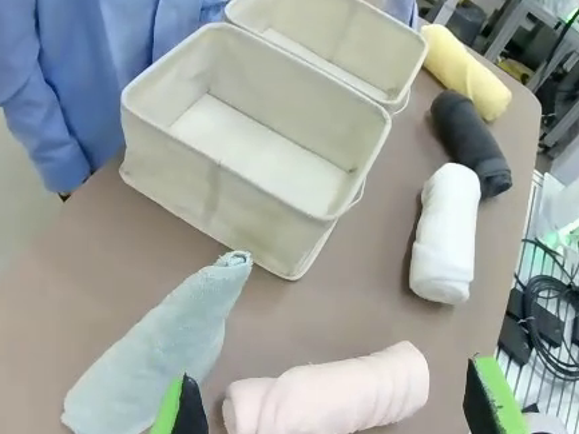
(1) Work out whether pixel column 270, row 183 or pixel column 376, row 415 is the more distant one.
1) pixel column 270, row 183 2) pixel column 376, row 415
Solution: 1
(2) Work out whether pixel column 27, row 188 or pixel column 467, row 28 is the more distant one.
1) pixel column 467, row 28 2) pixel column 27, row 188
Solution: 1
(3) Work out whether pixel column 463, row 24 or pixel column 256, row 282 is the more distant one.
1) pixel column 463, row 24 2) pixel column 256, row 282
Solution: 1
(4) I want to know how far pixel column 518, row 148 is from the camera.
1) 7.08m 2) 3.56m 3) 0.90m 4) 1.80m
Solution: 3
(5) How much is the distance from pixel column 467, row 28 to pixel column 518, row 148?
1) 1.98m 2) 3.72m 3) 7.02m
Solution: 1
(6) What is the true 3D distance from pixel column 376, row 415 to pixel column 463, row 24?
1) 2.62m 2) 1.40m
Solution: 1
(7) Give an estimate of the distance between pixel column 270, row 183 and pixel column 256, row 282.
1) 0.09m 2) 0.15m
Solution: 2
